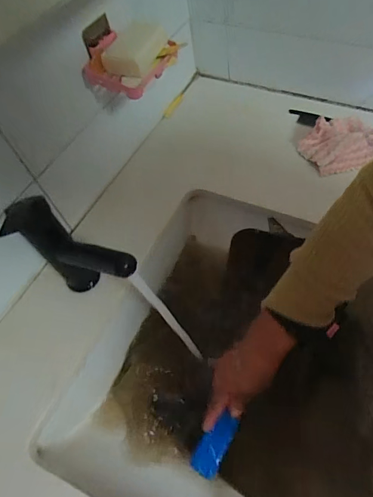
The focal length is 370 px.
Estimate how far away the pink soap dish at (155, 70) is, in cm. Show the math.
Edges: (83, 30), (175, 60)
Physical size ≈ 13.7 cm
Apparent size = √((175 - 83)² + (60 - 30)²) = 97 px
Distance = focal length · physical size / apparent size = 370 · 13.7 / 97 = 52.3 cm
